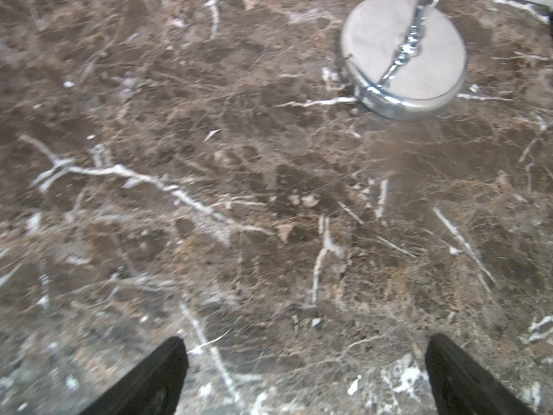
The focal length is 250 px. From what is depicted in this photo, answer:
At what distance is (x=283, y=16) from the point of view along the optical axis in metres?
0.28

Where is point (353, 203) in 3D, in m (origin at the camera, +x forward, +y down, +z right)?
(0.231, -0.003, 0.074)

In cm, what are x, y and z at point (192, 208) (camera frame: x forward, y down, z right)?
(22.8, 0.1, -7.1)

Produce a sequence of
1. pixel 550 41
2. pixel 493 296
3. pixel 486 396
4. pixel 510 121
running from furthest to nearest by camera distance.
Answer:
pixel 550 41
pixel 510 121
pixel 493 296
pixel 486 396

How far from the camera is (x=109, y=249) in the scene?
21.9 centimetres

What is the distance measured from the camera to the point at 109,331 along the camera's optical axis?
0.20m

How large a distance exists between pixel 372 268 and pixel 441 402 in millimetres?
141

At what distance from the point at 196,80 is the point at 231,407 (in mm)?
270

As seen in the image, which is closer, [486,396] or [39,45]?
[486,396]

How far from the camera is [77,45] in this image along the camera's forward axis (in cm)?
26.7

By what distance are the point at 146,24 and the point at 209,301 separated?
26.7 centimetres

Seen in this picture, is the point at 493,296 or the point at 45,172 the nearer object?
the point at 493,296

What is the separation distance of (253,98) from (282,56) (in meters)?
0.06

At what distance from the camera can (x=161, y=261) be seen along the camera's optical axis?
0.712 feet

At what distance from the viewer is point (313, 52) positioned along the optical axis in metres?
0.27

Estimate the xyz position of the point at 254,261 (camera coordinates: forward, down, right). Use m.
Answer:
(0.217, 0.043, -0.017)

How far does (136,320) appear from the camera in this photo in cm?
20.6

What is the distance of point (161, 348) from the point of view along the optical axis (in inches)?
3.50

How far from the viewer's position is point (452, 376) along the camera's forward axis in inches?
2.87

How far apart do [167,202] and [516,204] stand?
0.34 meters

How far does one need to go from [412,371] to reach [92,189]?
0.30m

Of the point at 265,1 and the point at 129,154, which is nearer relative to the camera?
the point at 129,154

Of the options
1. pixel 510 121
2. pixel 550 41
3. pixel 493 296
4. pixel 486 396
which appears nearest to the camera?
pixel 486 396
